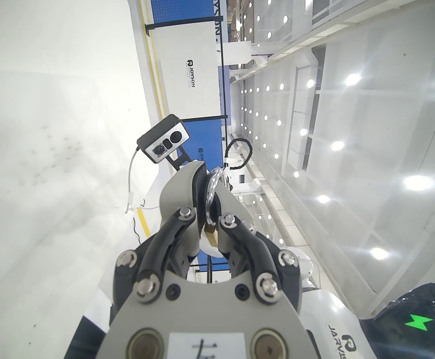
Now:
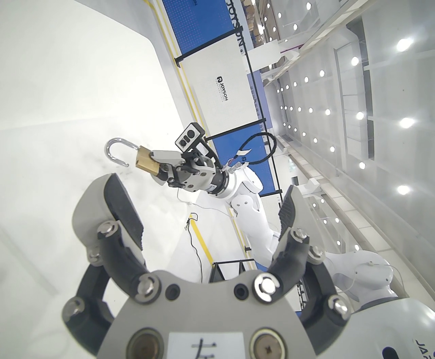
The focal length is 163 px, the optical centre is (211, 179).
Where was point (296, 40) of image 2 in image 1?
[267, 48]
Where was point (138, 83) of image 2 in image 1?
[105, 43]
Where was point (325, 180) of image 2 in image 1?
[266, 182]
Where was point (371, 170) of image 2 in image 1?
[302, 179]
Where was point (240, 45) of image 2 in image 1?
[217, 34]
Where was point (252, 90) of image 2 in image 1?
[220, 84]
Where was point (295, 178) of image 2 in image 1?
[242, 176]
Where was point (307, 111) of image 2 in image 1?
[263, 117]
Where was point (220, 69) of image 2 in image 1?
[192, 52]
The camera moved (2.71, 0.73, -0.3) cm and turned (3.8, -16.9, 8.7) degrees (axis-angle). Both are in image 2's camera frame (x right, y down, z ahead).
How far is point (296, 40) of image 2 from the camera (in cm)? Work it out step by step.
In image 1: (267, 48)
Lens distortion: too large to triangulate
Estimated depth: about 687.5 cm
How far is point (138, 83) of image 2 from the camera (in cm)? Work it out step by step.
In image 1: (105, 43)
Lens distortion: too large to triangulate
Estimated depth: about 42.6 cm
